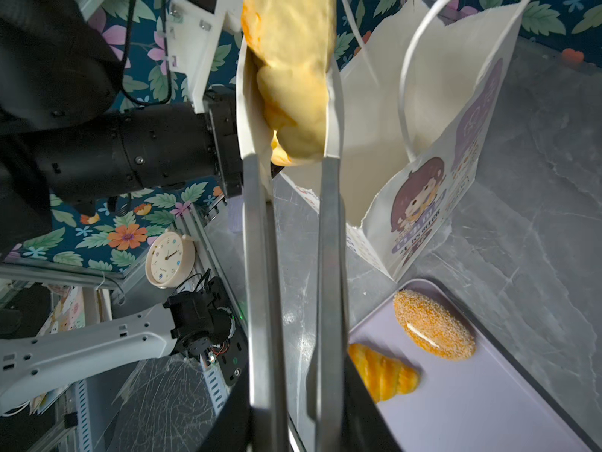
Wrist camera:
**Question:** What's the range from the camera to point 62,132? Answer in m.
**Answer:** 0.152m.

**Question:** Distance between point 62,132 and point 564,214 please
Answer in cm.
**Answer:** 56.6cm.

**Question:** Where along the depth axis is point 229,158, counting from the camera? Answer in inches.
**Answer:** 7.0in.

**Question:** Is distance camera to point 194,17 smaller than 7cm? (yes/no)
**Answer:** No.

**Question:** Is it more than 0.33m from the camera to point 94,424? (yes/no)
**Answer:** Yes.

